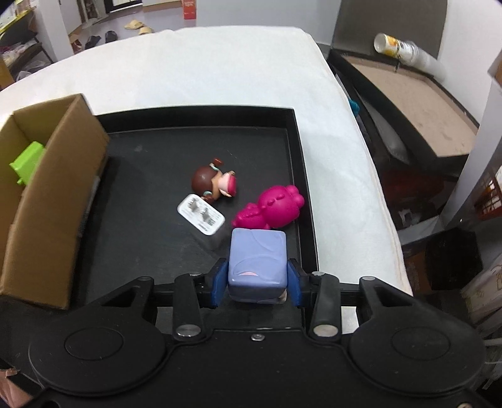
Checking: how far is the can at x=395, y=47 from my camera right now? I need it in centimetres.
Approx. 43.7 cm
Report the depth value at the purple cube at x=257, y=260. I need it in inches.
Approx. 5.2 in
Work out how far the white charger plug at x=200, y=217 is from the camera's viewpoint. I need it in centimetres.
Approx. 17.6 cm
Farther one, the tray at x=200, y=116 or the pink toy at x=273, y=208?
The tray
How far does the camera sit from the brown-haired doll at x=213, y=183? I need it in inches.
Approx. 8.3 in
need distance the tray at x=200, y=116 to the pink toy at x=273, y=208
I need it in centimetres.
Approx. 15.1 cm
